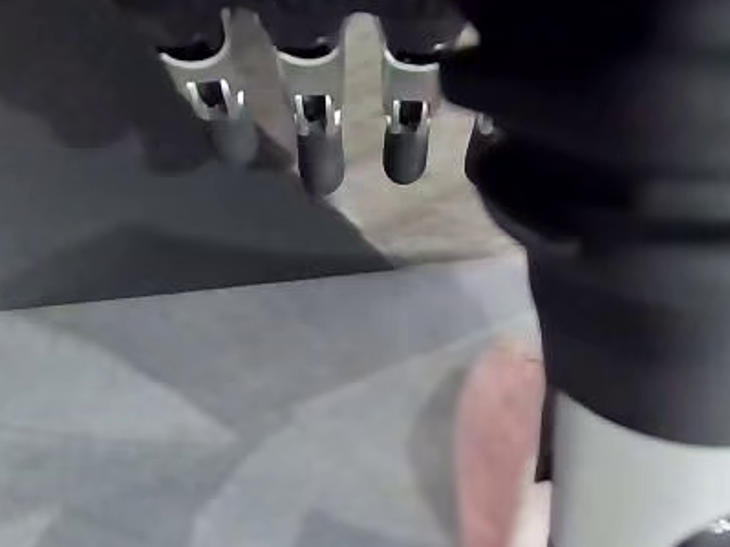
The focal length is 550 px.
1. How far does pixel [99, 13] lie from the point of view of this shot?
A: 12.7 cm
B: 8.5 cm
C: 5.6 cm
A: 12.7 cm
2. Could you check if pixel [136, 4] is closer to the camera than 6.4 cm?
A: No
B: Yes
A: No
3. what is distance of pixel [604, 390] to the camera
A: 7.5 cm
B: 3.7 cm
A: 7.5 cm
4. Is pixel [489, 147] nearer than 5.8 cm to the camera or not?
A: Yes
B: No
B: No
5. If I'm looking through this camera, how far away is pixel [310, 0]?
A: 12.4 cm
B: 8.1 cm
B: 8.1 cm
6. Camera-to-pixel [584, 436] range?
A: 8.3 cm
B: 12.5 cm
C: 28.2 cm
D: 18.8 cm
A: 8.3 cm
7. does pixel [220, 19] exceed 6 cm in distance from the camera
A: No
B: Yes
B: Yes
